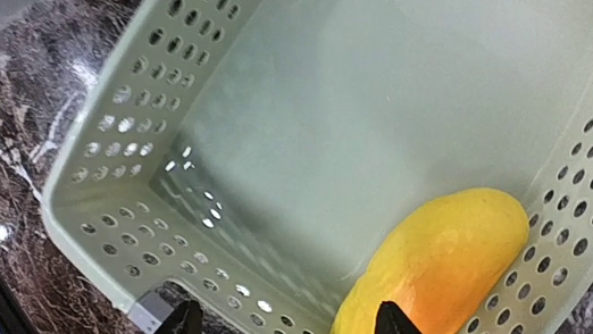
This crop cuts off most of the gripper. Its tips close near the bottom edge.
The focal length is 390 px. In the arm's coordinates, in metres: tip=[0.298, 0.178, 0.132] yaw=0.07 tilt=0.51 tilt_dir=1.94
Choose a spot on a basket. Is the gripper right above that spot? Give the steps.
Basket: pixel (382, 32)
Going straight down, the gripper lands at: (324, 226)
Error right in the image ≈ 0.033 m
Error up in the image ≈ 0.106 m
Image right, in the arm's axes = (cos(yaw), sin(yaw)) = (cos(0.07), sin(0.07)) = (0.998, 0.070)
Image up, in the arm's axes = (-sin(yaw), cos(yaw)) = (-0.070, 0.998)
Move = error right · image right + error up · image up = 0.033 · (0.998, 0.070) + 0.106 · (-0.070, 0.998) = (0.026, 0.108) m
New position = tip + move = (0.298, 0.178) + (0.026, 0.108) = (0.324, 0.286) m
Distance to move = √(0.026² + 0.108²) = 0.111 m
Lined up (within 0.02 m)? 0.111 ≥ 0.02, so no
